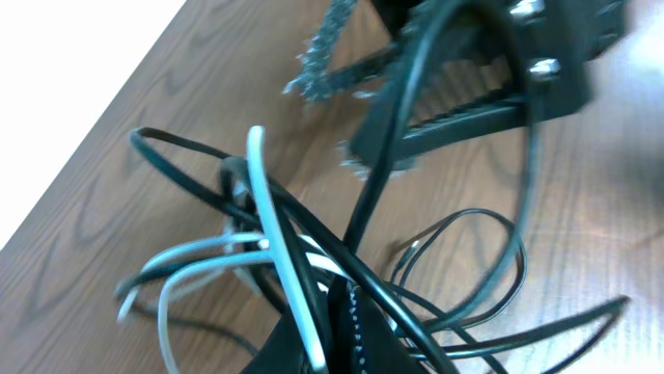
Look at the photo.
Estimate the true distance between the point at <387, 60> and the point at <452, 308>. 239 mm
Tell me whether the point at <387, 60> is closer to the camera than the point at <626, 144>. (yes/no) yes
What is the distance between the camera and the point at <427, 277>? 332 mm
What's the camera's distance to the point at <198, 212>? 404 mm
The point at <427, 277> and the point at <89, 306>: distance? 372 mm
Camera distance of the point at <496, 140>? 382 mm
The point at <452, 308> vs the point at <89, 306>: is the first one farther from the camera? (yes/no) no
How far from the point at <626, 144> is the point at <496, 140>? 130 mm
